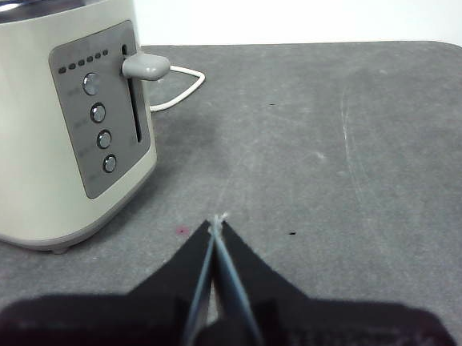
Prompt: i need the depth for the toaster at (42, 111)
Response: I'd say 21.1 cm.

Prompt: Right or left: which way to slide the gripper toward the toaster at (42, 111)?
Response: Left, that's it.

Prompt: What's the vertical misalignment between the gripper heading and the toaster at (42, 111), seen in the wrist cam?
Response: Should be 2.1 cm up.

